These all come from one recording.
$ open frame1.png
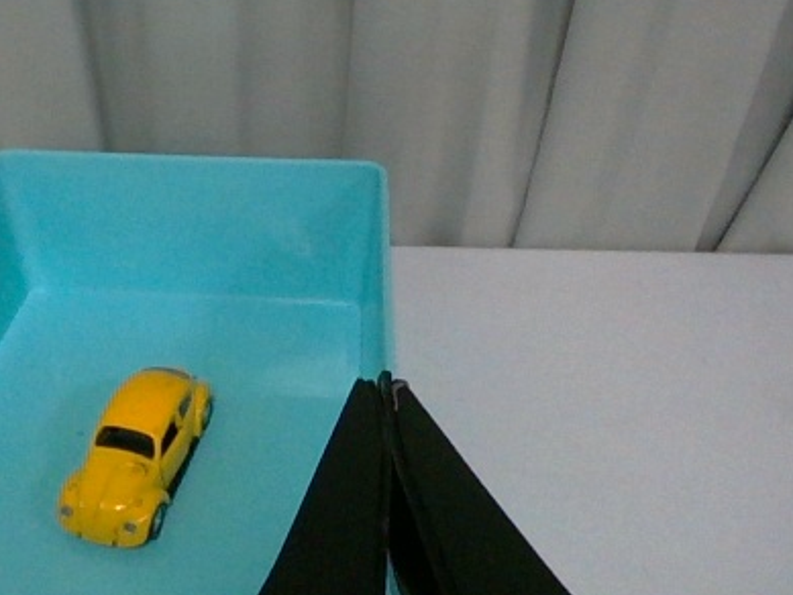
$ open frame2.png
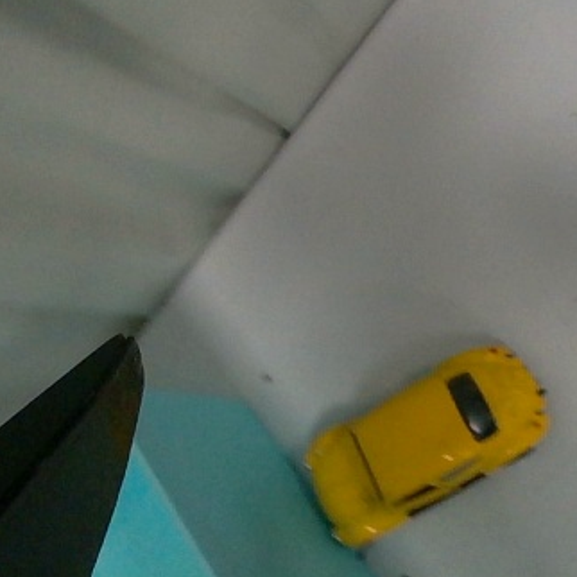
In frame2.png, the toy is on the right.
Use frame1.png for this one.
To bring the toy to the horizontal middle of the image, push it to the right.
